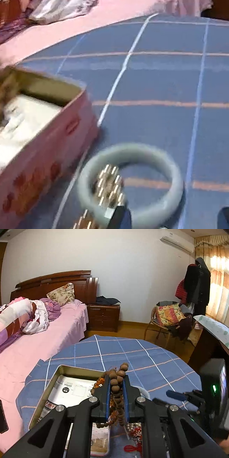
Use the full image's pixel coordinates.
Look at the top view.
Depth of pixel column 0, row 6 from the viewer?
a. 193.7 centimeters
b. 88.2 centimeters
b.
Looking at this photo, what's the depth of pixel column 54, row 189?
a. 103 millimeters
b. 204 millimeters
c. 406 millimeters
b.
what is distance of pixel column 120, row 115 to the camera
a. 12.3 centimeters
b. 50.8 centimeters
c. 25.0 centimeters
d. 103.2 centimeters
c.
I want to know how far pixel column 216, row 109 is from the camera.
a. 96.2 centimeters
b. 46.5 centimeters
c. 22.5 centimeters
c.
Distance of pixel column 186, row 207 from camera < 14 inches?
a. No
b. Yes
b.
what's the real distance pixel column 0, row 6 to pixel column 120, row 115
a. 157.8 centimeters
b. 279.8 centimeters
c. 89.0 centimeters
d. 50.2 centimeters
c.
